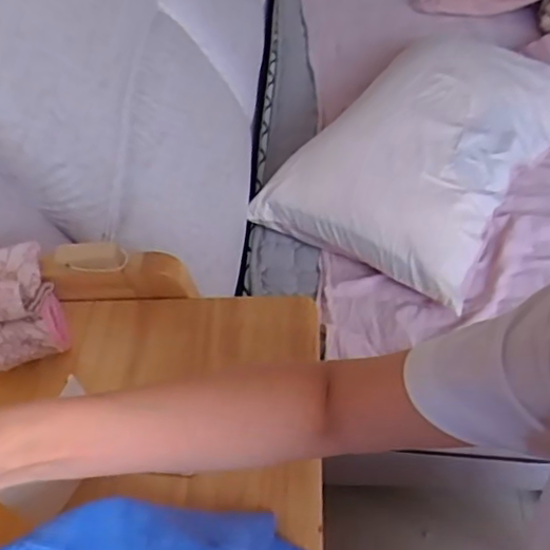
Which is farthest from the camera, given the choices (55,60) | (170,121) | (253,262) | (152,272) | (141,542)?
(253,262)

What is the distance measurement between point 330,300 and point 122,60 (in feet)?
1.567

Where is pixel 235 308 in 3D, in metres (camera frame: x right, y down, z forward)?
(-0.038, 0.033, 0.610)

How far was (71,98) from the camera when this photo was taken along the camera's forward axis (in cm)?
72.4

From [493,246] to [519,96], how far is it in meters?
0.325

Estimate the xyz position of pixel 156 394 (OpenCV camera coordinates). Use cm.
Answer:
(-7.1, 7.1, 37.2)

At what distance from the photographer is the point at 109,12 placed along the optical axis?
2.767ft

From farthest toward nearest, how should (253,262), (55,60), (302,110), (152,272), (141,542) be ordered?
1. (302,110)
2. (253,262)
3. (55,60)
4. (152,272)
5. (141,542)

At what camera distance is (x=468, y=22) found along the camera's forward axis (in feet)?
5.155

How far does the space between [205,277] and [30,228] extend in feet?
0.844

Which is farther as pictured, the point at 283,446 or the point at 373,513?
the point at 373,513

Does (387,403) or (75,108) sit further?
(75,108)

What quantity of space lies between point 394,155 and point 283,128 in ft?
1.136

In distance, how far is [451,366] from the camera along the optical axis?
0.366 m

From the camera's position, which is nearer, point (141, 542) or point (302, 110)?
point (141, 542)

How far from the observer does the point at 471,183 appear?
3.455 feet

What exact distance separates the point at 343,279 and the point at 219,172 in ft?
0.902

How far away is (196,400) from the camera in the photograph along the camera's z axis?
15.18 inches

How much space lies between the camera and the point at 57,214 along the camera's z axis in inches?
29.26

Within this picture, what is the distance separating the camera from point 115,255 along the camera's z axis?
603 millimetres

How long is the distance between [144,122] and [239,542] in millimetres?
589

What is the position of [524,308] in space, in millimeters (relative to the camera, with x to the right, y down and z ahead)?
(138, 19, 348)

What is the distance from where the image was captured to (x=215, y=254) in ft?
3.052
